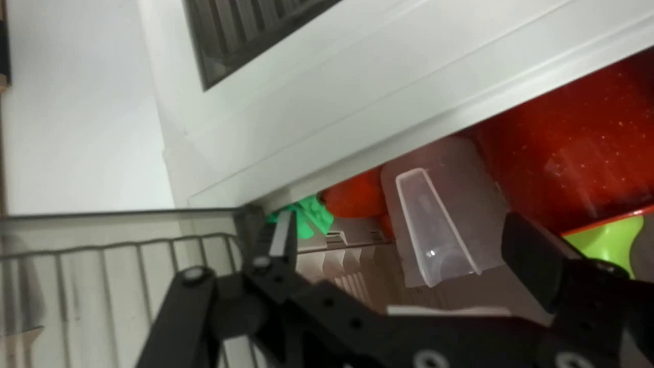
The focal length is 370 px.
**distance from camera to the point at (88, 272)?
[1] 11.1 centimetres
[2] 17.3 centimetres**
1

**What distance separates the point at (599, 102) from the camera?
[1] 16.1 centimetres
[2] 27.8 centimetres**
1

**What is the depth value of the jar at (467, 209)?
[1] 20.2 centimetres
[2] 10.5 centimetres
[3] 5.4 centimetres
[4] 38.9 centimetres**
1

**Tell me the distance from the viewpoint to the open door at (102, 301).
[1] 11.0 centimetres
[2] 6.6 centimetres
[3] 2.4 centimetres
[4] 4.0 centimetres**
1

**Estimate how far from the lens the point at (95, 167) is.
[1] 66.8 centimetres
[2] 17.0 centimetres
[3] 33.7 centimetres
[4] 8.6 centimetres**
1

